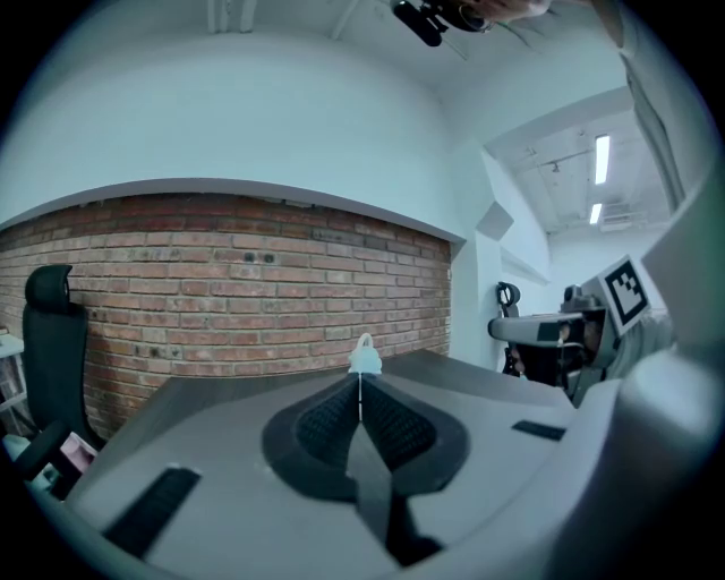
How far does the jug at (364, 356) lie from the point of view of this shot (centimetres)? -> 38.3 cm, roughly.
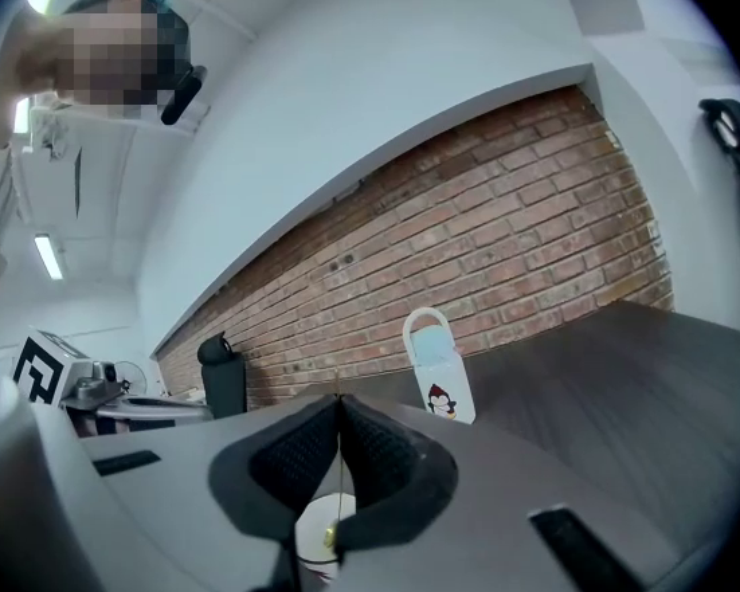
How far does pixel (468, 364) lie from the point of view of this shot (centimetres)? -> 54.2 cm, roughly.
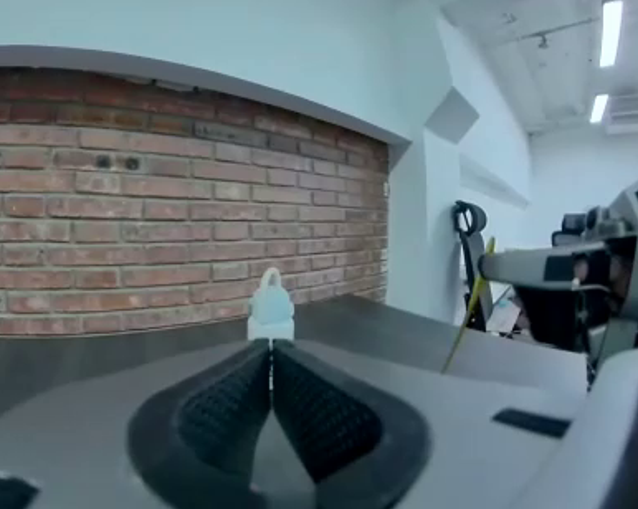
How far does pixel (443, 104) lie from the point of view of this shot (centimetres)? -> 93.9 cm, roughly.
